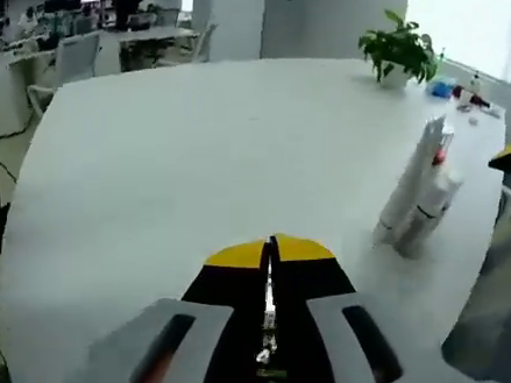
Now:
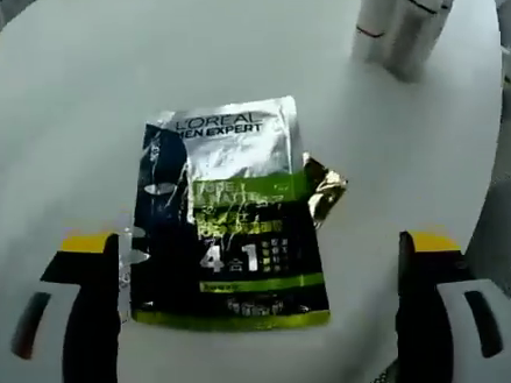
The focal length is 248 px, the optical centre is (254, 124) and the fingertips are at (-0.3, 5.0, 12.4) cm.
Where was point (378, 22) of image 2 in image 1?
[395, 219]
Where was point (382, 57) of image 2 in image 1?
[393, 240]
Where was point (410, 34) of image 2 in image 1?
[414, 229]
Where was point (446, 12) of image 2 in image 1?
[444, 211]
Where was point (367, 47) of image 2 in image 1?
[383, 233]
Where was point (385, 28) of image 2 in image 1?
[399, 222]
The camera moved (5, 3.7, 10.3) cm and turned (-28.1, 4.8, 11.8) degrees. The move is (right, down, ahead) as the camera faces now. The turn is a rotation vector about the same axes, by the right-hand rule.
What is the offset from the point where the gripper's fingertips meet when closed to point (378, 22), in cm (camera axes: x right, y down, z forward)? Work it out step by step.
Match in image 1: (395, 219)
Lens distortion: too large to triangulate
Depth ≈ 18.7 cm
Right of the camera ≈ 11.1 cm
Down from the camera ≈ -9.1 cm
Offset = (right, down, depth) - fingertips = (11.1, -9.1, 18.7) - (-0.3, 5.0, 12.4) = (11.4, -14.1, 6.3) cm
Is that point where the fingertips would close? no
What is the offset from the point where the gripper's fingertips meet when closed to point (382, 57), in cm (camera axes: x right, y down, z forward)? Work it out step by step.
Match in image 1: (393, 240)
Lens distortion: too large to triangulate
Depth ≈ 21.5 cm
Right of the camera ≈ 12.6 cm
Down from the camera ≈ -6.7 cm
Offset = (right, down, depth) - fingertips = (12.6, -6.7, 21.5) - (-0.3, 5.0, 12.4) = (12.9, -11.7, 9.1) cm
Is that point where the fingertips would close? no
